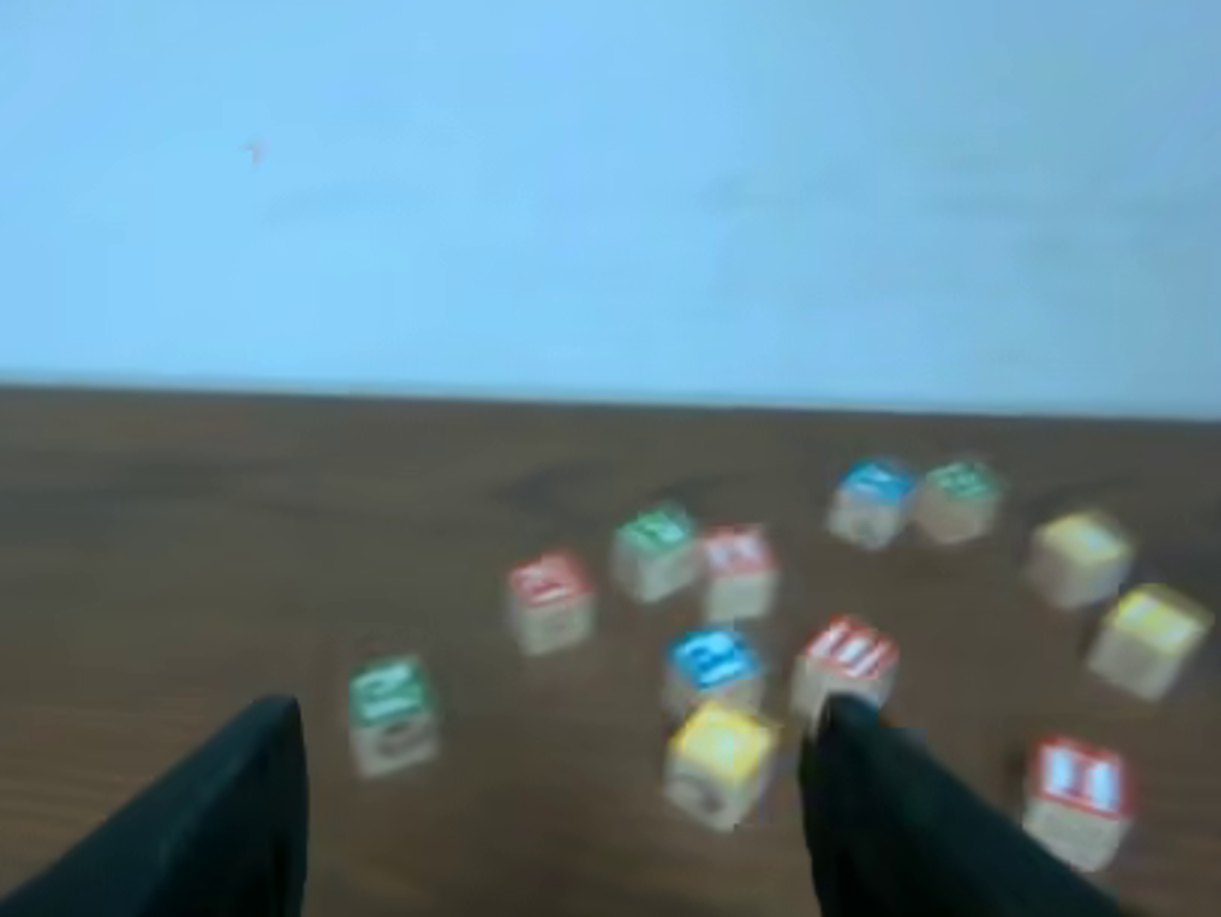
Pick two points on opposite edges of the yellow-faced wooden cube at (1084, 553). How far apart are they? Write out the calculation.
True span ≈ 4.9 cm
Edge pixels: (1043, 595), (1113, 525)
Span in pixels = √((1113 - 1043)² + (595 - 525)²) = 99 px
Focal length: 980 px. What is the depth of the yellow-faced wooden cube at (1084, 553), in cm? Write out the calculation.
Depth = focal length · true span / span in pixels = 980 · 4.9 / 99 = 48.5 cm
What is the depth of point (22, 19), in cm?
55.4
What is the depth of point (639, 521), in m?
0.495
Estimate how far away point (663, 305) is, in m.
0.616
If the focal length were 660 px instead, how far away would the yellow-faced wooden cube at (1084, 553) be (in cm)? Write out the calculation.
Depth = focal length · true span / span in pixels = 660 · 4.9 / 99 = 32.7 cm
